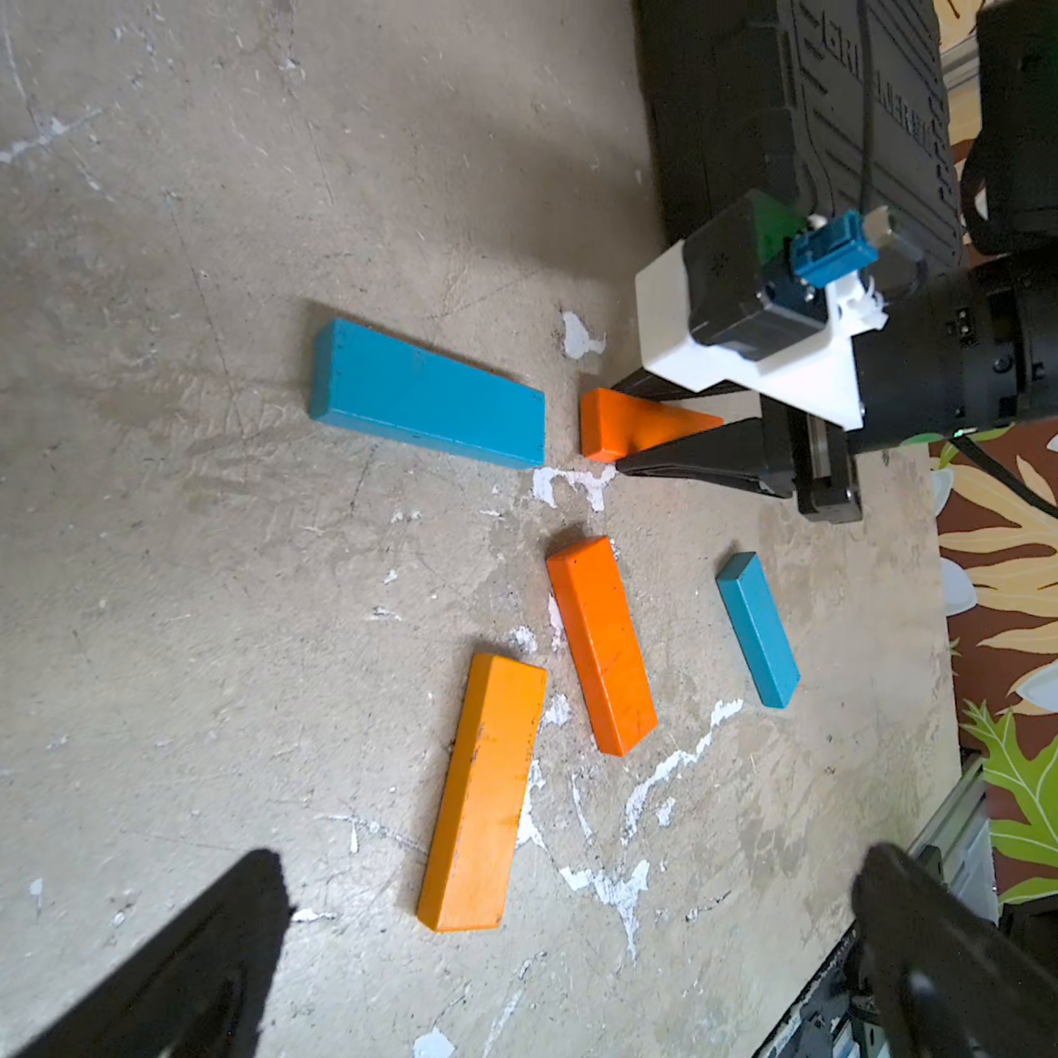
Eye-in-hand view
range the orange block seen at x=462, y=900 to the orange bar seen at x=626, y=426 = 19.2 cm
the orange bar seen at x=626, y=426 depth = 28.6 cm
width across the orange block seen at x=462, y=900 = 3.0 cm
